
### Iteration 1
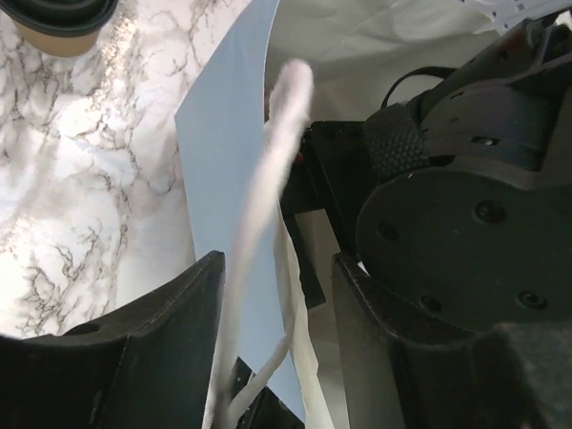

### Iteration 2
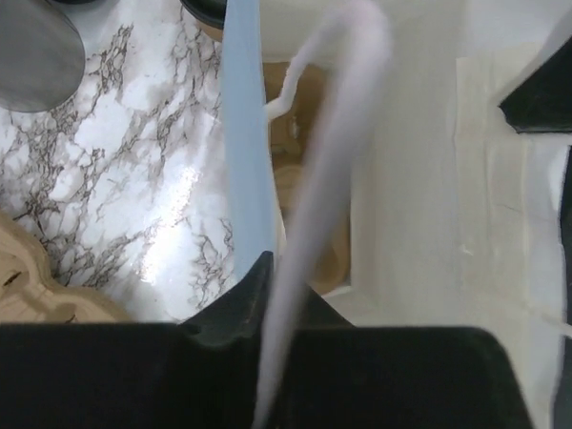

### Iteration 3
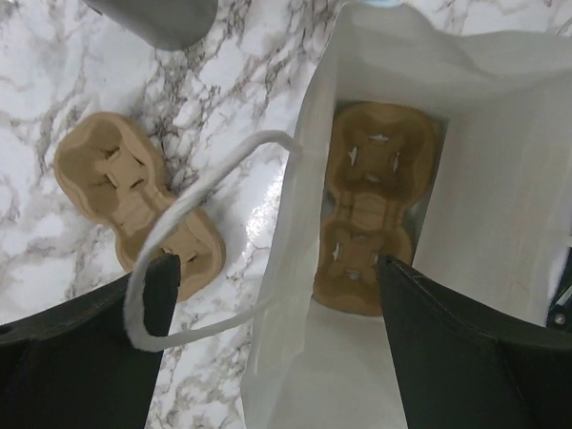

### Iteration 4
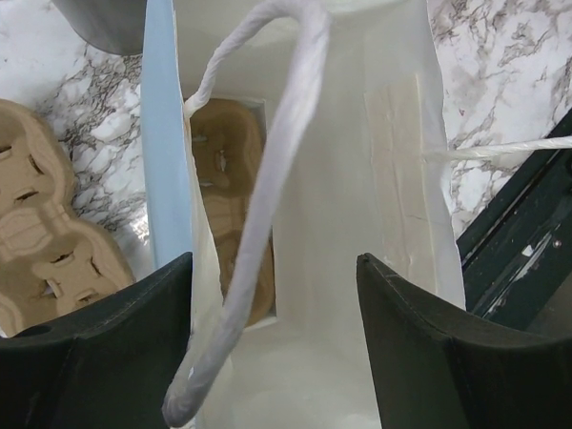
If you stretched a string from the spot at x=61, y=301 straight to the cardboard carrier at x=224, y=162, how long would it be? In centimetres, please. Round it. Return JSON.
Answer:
{"estimate_cm": 20}
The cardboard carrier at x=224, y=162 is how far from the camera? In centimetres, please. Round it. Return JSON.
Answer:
{"estimate_cm": 38}
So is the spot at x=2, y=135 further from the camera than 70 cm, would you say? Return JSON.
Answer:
{"estimate": false}
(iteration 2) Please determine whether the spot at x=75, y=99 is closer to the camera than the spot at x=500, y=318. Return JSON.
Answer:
{"estimate": false}
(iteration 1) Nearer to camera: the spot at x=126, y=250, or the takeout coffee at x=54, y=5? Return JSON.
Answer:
{"estimate": "takeout coffee at x=54, y=5"}
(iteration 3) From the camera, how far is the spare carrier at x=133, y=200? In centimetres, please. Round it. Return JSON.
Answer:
{"estimate_cm": 40}
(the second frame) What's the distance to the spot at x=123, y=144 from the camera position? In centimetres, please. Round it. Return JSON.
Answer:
{"estimate_cm": 37}
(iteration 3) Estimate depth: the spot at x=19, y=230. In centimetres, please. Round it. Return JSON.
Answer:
{"estimate_cm": 49}
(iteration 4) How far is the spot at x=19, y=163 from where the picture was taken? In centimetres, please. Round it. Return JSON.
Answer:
{"estimate_cm": 34}
